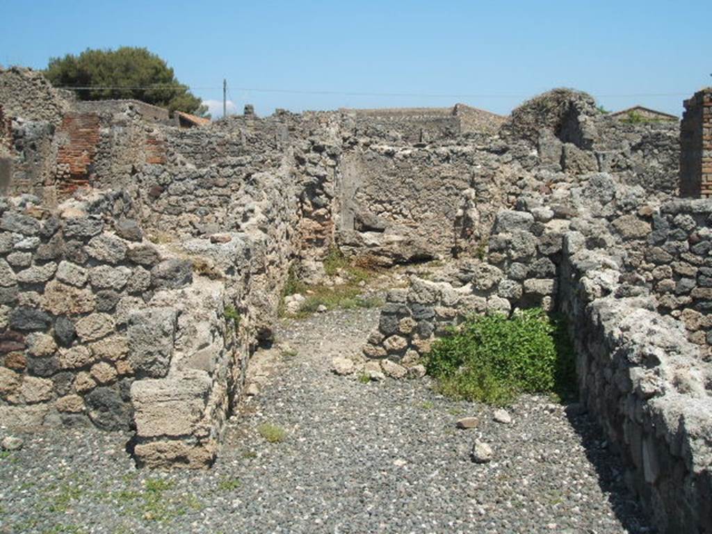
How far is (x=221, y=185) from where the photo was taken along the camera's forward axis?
11.6m

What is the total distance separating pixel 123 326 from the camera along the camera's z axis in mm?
5820

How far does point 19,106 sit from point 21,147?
28.9 feet

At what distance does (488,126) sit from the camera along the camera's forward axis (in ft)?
121

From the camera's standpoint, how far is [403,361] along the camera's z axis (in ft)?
24.3

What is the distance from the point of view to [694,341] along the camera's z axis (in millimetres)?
7797

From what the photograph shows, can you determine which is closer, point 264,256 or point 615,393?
point 615,393

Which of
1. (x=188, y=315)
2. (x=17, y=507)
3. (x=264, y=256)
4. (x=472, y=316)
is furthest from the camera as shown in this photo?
(x=264, y=256)

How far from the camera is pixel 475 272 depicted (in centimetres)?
743

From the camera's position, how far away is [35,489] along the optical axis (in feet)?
16.3

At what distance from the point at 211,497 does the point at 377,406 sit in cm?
204

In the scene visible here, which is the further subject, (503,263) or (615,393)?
(503,263)

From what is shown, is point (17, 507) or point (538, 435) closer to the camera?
point (17, 507)

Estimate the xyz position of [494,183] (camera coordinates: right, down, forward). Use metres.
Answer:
(2.42, -1.47, 13.12)

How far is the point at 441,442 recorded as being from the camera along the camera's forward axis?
5.80 m

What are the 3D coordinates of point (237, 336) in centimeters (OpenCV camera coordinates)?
(-107, 62, 676)

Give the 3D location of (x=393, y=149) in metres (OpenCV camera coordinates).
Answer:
(0.68, -2.12, 13.51)

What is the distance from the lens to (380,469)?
538 centimetres

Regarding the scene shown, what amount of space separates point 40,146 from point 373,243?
6138mm

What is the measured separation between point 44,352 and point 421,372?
3.38 m

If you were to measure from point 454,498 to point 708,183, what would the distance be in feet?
25.6

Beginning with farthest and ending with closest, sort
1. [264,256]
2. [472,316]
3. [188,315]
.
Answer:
[264,256]
[472,316]
[188,315]

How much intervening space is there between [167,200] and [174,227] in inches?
16.8
